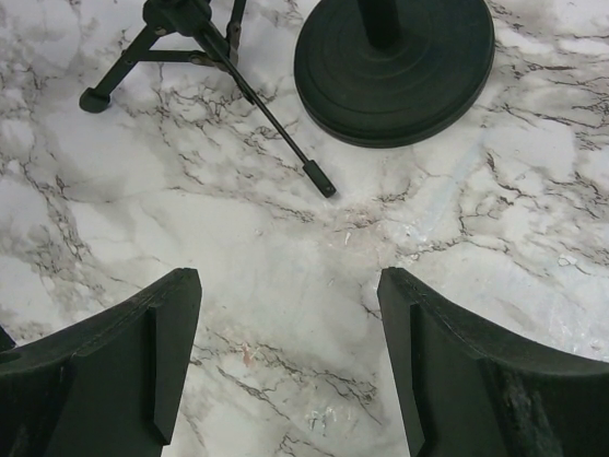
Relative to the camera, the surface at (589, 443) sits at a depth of 0.05 m.
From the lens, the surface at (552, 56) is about 0.21 m away.
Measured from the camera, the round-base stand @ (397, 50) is 0.22 m away.
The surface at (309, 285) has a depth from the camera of 0.23 m.
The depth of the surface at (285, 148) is 0.25 m.
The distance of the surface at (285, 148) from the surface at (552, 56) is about 0.15 m.
